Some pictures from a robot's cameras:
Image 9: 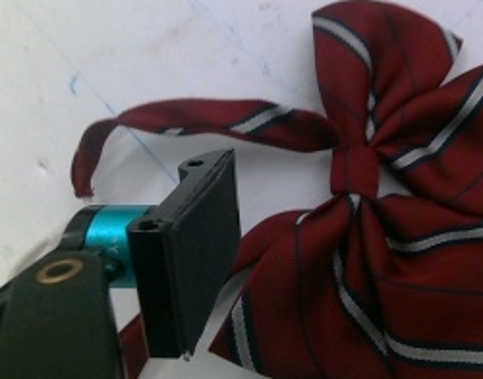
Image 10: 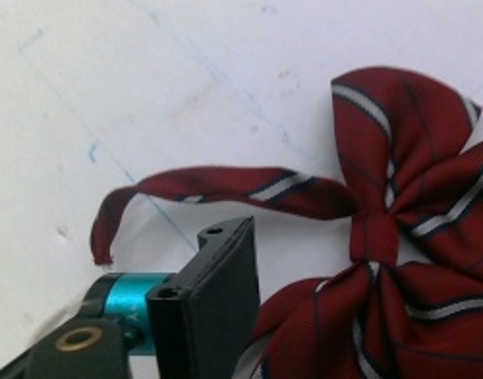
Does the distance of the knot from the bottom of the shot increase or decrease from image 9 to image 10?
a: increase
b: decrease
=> b
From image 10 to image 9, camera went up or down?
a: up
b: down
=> b
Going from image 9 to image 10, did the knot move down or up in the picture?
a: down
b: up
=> a
